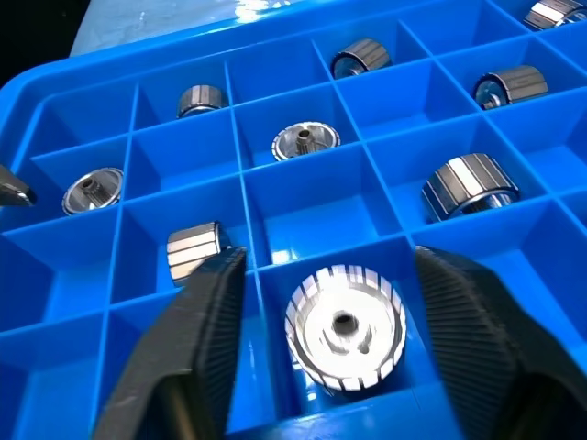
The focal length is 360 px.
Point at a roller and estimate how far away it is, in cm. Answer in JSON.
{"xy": [346, 327], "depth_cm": 11.9}
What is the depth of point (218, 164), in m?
0.205
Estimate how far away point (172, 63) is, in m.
0.204
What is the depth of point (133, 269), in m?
0.151
